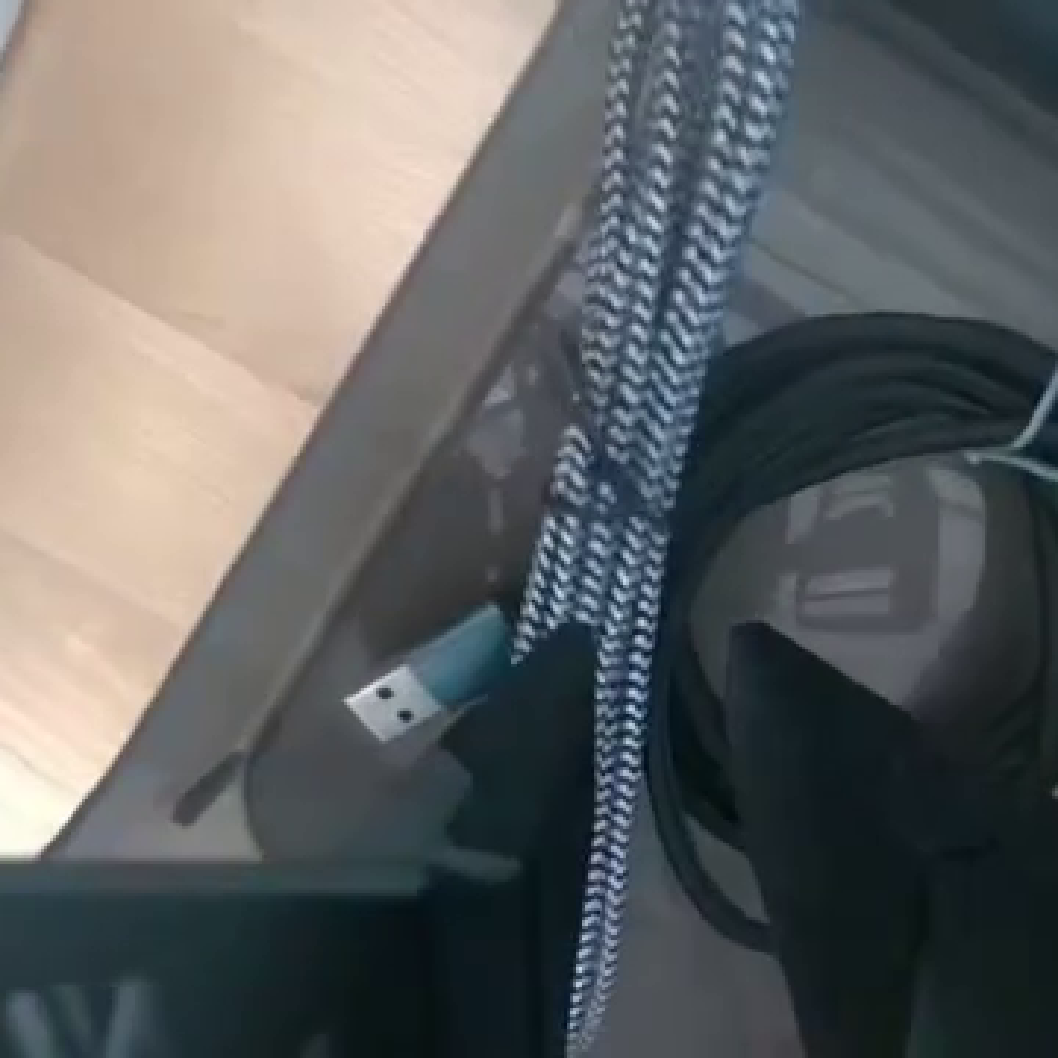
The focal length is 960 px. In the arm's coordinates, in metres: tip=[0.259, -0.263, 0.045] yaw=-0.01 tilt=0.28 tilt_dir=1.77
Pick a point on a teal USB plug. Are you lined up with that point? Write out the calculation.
Teal USB plug: at (409, 695)
Where the gripper would land: (637, 644)
Offset right in the picture: about -0.038 m
Offset up in the picture: about -0.013 m
Picture right, in the arm's axes = (cos(yaw), sin(yaw)) = (cos(-0.01), sin(-0.01)) = (1.000, -0.010)
Picture up, in the arm's axes = (-sin(yaw), cos(yaw)) = (0.010, 1.000)
Move = offset right * picture right + offset up * picture up = -0.038 * (1.000, -0.010) + (-0.013) * (0.010, 1.000) = (-0.038, -0.013) m
New position = tip + move = (0.259, -0.263) + (-0.038, -0.013) = (0.221, -0.276) m
Length of the move = sqrt((-0.038)^2 + (-0.013)^2) = 0.040 m
Lined up (within 0.02 m)? 0.040 >= 0.02, so no
